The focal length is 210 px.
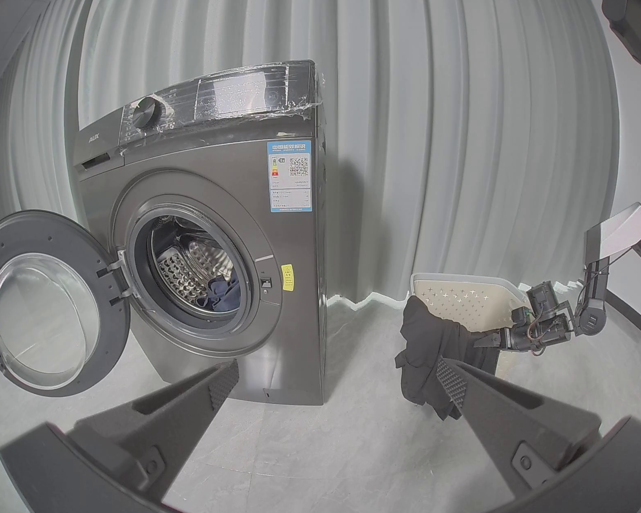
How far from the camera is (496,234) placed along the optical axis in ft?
3.05

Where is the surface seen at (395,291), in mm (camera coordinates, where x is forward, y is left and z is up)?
(1075, -396, -189)

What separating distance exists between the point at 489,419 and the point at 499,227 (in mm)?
1262

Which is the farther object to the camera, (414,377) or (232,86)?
(414,377)

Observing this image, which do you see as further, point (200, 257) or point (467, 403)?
point (200, 257)

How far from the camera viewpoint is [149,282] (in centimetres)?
46.2

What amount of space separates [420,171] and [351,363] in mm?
826

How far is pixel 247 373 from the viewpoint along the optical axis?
0.53 metres

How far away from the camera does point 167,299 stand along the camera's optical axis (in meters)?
0.51

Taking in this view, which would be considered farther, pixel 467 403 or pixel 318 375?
pixel 318 375

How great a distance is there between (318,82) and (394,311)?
1.02 meters

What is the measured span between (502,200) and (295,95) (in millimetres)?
1153

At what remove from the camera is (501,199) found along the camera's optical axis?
0.86 metres

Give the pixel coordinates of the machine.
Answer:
[212, 271]

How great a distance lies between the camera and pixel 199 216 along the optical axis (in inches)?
14.09

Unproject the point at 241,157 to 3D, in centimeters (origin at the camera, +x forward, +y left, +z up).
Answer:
(30.7, 12.7, 15.6)

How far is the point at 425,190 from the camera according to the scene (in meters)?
0.90

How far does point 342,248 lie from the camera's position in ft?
3.30
